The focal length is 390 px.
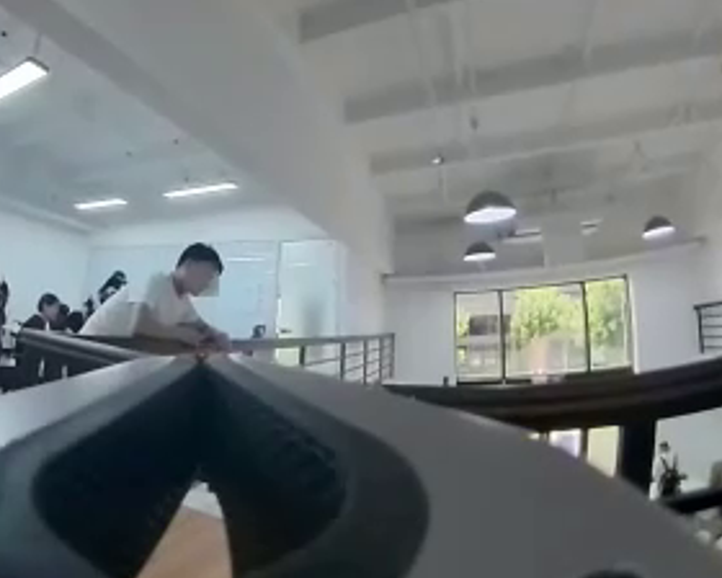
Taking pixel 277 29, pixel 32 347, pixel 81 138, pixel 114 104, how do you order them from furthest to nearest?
1. pixel 81 138
2. pixel 114 104
3. pixel 277 29
4. pixel 32 347

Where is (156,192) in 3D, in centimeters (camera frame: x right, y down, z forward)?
(-320.6, -145.4, 549.1)

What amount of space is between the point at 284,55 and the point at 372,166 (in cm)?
293.6

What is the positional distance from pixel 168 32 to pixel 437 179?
5183 millimetres

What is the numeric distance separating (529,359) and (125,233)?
23.597 feet

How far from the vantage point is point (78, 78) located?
9.766 feet

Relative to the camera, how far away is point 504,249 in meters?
6.881

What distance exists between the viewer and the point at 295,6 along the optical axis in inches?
109.47

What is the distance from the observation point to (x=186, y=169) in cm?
539.4

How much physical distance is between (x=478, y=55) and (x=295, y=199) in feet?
8.304

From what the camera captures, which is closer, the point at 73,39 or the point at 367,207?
the point at 73,39

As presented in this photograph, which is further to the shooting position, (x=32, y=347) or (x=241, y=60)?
(x=241, y=60)

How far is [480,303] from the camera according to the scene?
7.252 m

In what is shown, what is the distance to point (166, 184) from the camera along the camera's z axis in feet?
17.832

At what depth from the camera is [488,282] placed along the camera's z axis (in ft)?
22.624

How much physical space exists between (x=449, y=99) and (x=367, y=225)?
2.148m

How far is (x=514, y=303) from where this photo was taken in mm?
7146

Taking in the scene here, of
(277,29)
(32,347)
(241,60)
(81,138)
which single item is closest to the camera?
(32,347)

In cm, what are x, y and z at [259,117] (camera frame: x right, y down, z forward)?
(-63.9, -115.1, 241.6)

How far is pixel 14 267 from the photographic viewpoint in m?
4.709

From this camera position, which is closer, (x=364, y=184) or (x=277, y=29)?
(x=277, y=29)

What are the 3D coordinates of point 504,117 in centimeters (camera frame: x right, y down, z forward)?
(191.8, -201.0, 483.8)

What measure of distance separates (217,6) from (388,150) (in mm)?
3915
